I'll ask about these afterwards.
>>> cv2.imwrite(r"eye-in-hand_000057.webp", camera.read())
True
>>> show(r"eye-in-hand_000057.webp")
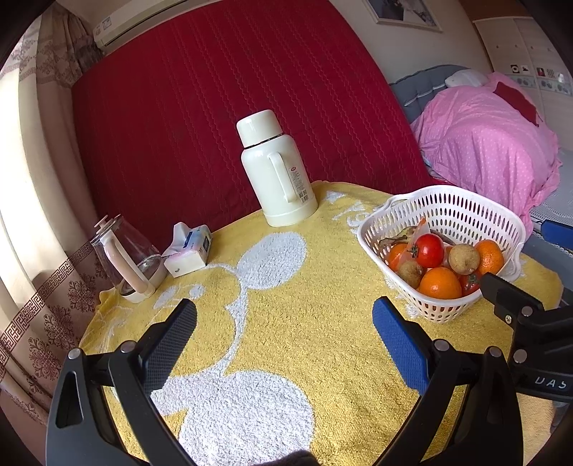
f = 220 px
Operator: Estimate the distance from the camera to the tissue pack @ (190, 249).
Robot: Around 17.0 inches.
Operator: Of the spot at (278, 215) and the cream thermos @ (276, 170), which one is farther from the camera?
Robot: The spot at (278, 215).
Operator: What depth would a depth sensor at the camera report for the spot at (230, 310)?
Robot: Around 11.9 inches.
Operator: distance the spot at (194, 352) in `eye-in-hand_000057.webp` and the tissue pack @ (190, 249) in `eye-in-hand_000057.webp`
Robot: Around 9.3 inches.
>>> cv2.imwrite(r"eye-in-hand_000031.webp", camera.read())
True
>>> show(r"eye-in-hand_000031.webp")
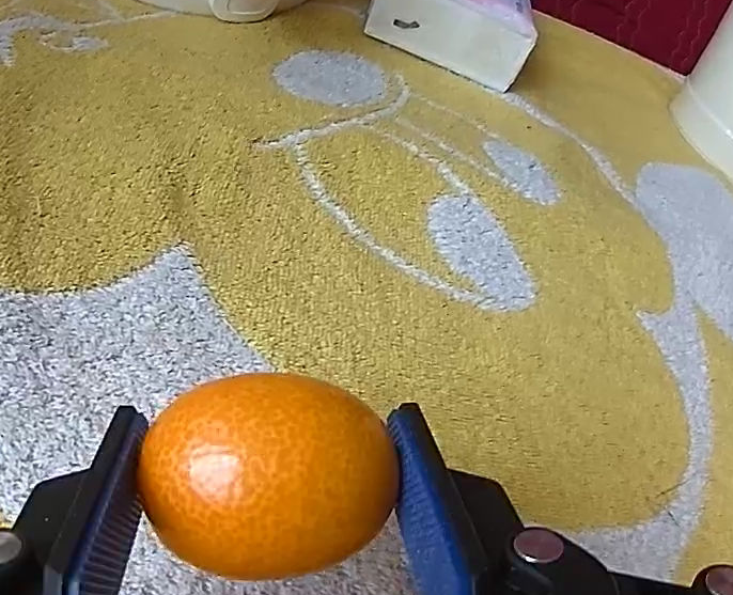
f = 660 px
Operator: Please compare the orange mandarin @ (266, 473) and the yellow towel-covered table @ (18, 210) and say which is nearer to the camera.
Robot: The orange mandarin.
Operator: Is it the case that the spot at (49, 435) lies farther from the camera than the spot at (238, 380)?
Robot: Yes.
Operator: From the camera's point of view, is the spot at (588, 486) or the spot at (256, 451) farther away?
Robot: The spot at (588, 486).
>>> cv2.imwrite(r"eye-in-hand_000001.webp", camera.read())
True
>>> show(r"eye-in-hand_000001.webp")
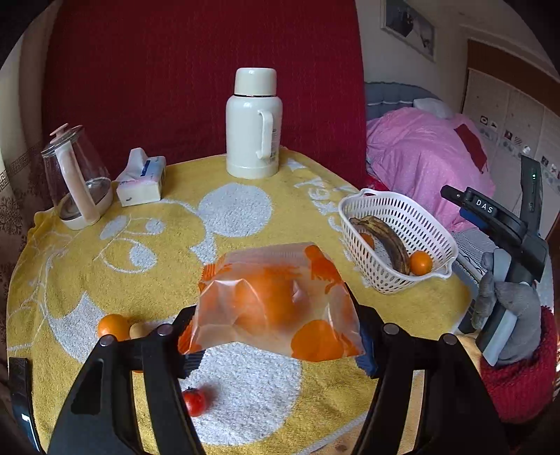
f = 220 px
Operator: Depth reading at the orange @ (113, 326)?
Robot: Around 6.4 inches.
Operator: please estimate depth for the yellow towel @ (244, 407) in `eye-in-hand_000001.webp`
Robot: Around 5.9 inches.
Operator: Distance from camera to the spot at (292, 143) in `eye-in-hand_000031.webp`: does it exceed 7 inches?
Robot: Yes.
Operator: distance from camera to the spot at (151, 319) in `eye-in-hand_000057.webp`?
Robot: Around 13.2 inches.
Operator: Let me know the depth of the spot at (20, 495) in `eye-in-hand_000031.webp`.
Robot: Around 5.3 inches.
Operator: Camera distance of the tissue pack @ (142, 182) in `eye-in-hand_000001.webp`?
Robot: Around 13.6 inches.
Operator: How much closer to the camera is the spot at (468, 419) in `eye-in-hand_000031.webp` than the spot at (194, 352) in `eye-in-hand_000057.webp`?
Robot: 2.0 inches.
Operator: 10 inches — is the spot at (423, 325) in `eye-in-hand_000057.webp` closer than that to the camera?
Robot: Yes.
